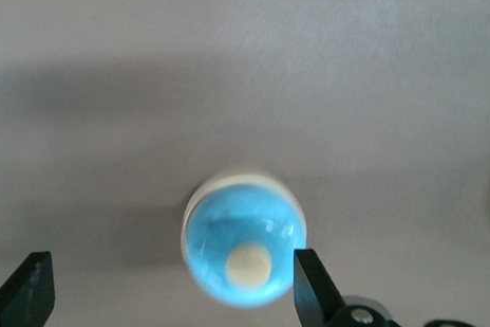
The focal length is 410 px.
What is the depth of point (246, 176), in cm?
21.8
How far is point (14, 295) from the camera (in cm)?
11.8
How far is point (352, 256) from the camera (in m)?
0.224
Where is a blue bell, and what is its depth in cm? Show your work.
Location: (242, 248)
Edge pixels: (243, 174), (243, 307)
Size in pixels = 307 - 174 = 133 px
Physical size ≈ 6.4 cm
Depth = focal length · physical size / size in pixels = 410 · 6.4 / 133 = 19.7 cm
